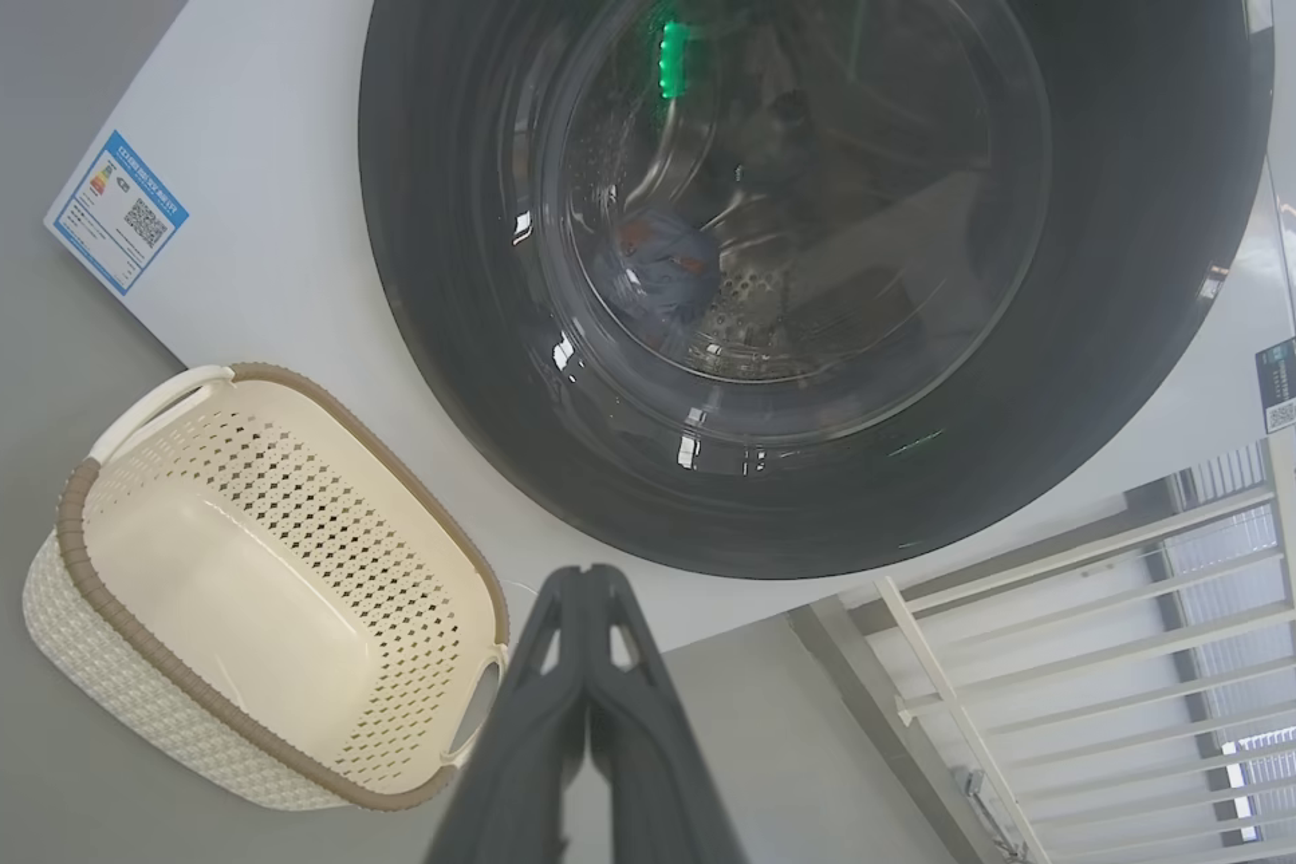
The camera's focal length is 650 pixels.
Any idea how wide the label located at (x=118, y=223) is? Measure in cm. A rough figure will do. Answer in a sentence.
It's about 7 centimetres across.

